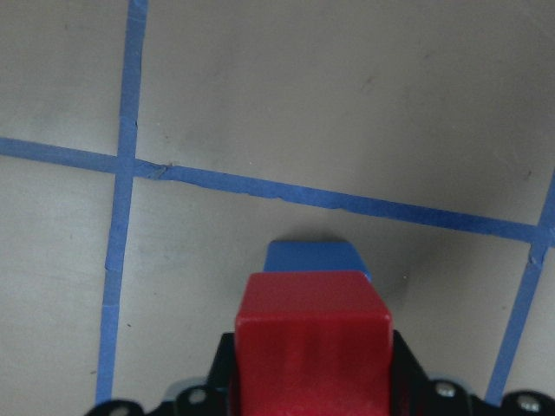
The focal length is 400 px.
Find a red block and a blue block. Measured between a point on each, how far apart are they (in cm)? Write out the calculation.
Red block: at (314, 333), depth ≈ 13.0 cm
Blue block: at (312, 256), depth ≈ 20.5 cm
Difference across the image ≈ 1.6 cm
Depth difference = 20.5 - 13.0 = 7.5 cm
Straight-line distance = √(difference across the image² + depth difference²) = √(1.6² + 7.5²) = 7.7 cm
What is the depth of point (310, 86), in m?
0.213
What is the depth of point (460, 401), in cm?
10.4
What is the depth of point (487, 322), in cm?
23.7
